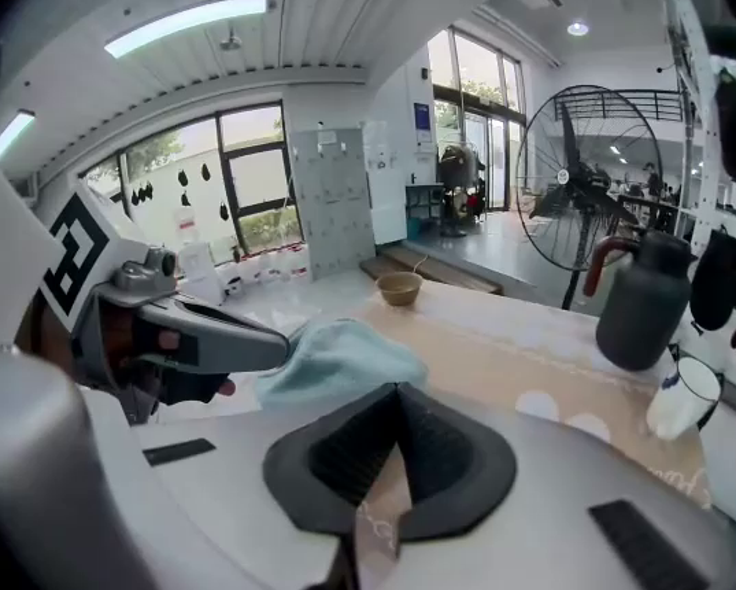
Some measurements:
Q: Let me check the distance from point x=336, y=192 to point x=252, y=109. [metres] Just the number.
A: 1.90
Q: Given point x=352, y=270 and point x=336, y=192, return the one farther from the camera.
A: point x=352, y=270
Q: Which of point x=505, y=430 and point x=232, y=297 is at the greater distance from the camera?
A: point x=232, y=297
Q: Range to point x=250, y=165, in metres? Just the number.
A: 2.53
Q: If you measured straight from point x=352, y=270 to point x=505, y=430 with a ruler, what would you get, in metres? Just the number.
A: 2.78
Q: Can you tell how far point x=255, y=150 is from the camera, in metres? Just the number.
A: 2.46
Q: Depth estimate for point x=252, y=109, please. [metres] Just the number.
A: 2.18
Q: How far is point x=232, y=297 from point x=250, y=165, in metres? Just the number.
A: 1.90
